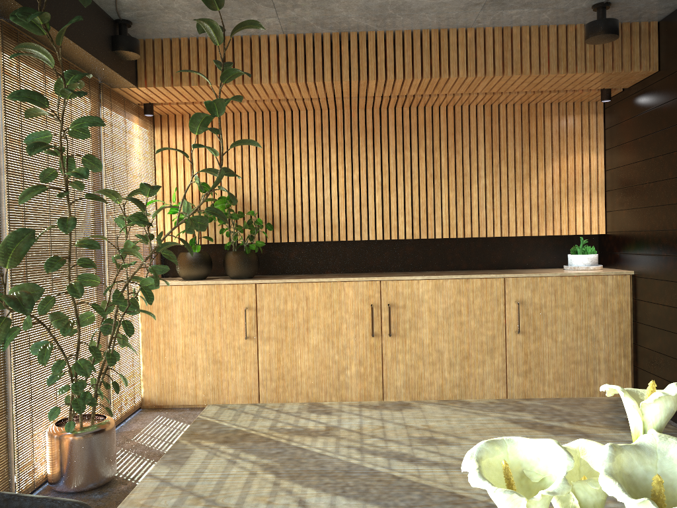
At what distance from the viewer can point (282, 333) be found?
5.83 m

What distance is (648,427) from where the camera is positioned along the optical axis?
2.20 feet

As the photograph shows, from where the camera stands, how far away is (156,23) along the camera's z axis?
16.1 ft

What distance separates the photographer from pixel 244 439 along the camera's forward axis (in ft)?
6.94

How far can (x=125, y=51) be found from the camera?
15.7 feet

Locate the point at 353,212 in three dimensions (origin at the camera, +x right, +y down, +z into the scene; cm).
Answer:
(17, -46, 659)

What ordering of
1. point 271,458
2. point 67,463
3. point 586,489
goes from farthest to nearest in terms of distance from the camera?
point 67,463
point 271,458
point 586,489

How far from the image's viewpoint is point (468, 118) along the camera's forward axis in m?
6.33

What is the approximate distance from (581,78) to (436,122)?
5.04 feet

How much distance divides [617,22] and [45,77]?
4365mm

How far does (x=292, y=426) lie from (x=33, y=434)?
2.53 m

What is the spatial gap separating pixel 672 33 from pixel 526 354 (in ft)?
10.2

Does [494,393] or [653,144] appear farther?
[494,393]

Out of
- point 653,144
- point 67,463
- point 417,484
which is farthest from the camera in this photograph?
point 653,144

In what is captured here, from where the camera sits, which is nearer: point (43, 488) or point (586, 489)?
point (586, 489)

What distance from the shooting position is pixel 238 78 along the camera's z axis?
17.2 ft

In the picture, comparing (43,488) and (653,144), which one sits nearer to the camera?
(43,488)

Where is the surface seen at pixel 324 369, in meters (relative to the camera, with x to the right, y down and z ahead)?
(-0.14, 1.15, 5.82)

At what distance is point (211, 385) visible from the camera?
5856 mm

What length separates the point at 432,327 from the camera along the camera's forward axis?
19.0 feet

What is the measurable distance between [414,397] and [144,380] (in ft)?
8.85

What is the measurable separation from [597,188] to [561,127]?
77cm

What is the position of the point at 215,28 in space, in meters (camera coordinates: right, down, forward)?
(-0.77, -1.41, 3.66)
